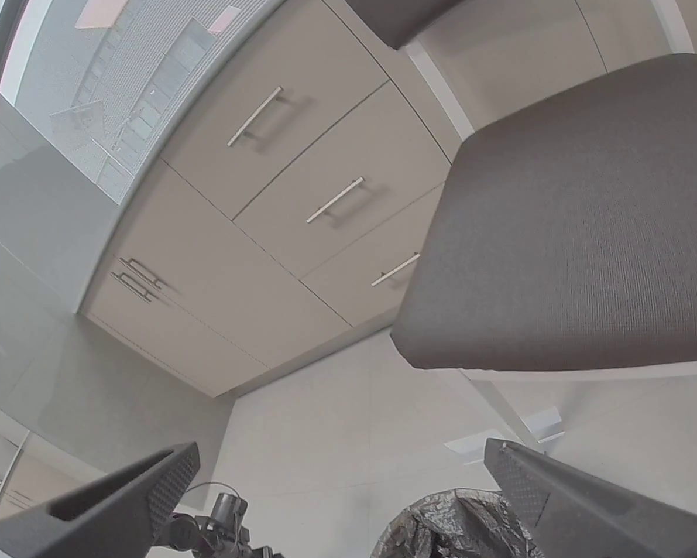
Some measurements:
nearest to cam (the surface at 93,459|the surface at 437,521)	The surface at 437,521.
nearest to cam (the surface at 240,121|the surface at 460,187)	The surface at 460,187.
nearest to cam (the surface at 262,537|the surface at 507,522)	The surface at 507,522.
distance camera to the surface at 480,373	245 millimetres.
